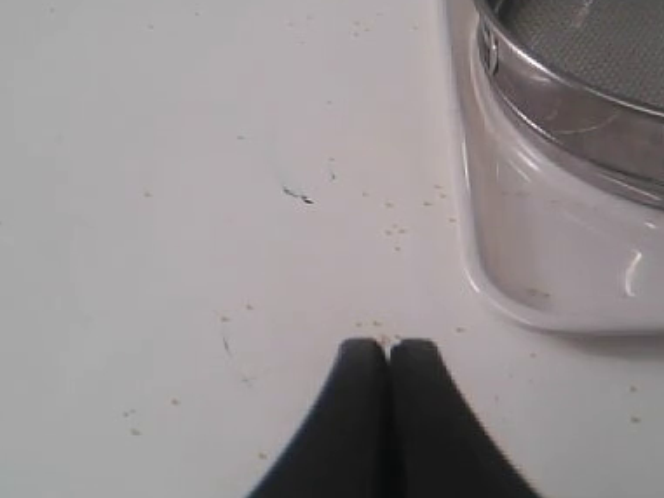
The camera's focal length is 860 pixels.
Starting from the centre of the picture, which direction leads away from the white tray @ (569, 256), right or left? left
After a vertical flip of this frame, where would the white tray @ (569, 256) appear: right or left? right
